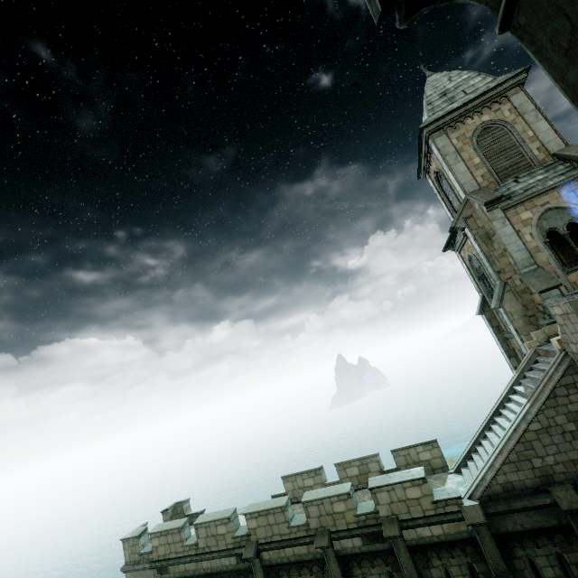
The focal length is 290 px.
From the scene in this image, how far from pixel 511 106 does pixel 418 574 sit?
2231 cm

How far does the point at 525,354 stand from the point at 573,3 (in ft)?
53.5

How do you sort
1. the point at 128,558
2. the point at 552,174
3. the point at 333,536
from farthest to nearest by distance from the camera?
the point at 128,558
the point at 552,174
the point at 333,536

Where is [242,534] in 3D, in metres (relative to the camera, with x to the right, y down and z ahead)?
(-2.11, 11.10, 13.09)

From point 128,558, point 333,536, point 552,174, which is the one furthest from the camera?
point 128,558

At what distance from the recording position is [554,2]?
2.88ft

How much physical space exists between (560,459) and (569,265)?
13448mm

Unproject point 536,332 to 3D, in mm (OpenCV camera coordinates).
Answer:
(11125, 1966, 12969)

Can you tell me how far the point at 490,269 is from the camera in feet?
50.0

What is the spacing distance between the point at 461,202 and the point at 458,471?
13.4 m

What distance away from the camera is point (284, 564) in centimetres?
1234

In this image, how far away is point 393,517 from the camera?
10.9 meters

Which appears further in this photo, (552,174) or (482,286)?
(482,286)

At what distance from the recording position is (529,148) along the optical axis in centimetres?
1507

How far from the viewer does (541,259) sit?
1359cm

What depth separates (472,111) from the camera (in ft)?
54.1

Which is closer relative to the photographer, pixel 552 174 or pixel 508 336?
pixel 552 174

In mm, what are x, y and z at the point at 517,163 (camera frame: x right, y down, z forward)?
(12174, -6699, 15367)

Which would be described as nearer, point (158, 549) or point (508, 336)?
point (158, 549)

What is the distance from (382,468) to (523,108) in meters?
20.3

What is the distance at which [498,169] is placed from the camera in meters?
15.7

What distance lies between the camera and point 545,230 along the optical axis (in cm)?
1375

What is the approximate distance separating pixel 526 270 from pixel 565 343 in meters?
5.08
